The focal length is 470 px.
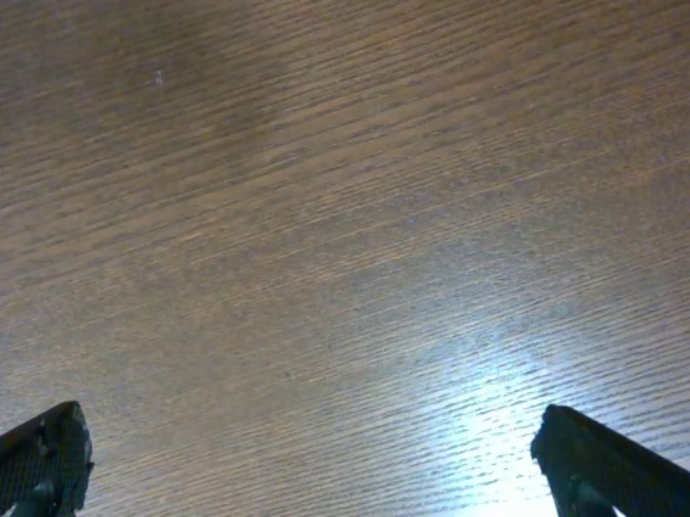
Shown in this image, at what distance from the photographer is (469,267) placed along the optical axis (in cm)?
19.3

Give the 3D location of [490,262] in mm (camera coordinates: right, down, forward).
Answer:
(59, 1, 194)

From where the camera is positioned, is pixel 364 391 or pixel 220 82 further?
pixel 364 391

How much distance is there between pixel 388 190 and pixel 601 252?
0.092 meters

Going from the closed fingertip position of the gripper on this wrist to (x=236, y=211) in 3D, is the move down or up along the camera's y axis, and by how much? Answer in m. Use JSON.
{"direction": "up", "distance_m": 0.053}

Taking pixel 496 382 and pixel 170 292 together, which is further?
pixel 496 382

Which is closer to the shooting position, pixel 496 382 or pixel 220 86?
pixel 220 86

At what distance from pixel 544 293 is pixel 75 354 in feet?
0.642

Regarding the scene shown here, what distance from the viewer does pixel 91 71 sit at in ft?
0.536

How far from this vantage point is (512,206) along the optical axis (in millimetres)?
190

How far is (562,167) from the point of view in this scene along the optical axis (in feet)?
0.618

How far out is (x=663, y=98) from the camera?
7.34 inches

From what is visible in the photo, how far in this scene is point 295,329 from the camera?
19.2 cm

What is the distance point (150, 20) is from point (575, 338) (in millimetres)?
210

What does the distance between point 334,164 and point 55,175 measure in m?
0.107

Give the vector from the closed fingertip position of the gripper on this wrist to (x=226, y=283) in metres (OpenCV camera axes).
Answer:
(-0.041, -0.024, 0.090)

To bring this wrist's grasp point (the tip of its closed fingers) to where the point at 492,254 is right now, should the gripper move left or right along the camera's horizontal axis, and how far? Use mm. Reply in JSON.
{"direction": "right", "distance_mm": 66}

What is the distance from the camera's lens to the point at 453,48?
0.573ft

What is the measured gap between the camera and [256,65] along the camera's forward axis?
169 mm

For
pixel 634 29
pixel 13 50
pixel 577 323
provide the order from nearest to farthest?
pixel 13 50 → pixel 634 29 → pixel 577 323

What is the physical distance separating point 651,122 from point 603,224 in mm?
42

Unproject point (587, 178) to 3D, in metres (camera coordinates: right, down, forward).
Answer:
(0.095, -0.032, 0.190)

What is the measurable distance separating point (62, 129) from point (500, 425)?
0.217m

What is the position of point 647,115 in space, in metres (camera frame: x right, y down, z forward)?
(0.117, -0.055, 0.187)

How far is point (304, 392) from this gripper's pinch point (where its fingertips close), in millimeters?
106

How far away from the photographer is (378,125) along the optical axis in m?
0.178

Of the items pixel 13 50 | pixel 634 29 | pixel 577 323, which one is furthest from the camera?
pixel 577 323
